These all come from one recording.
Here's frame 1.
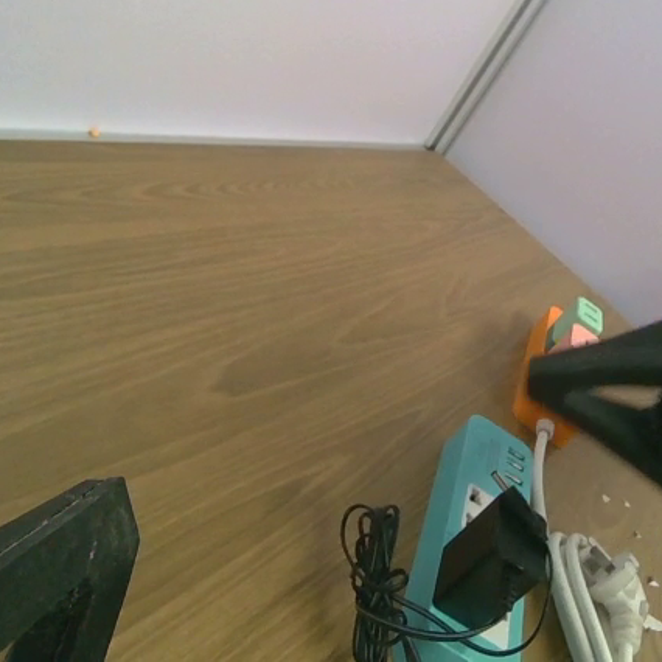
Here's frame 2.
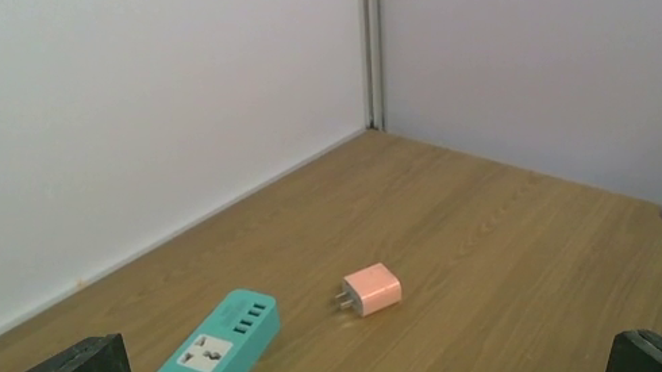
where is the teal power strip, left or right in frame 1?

right

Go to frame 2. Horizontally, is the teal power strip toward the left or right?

left

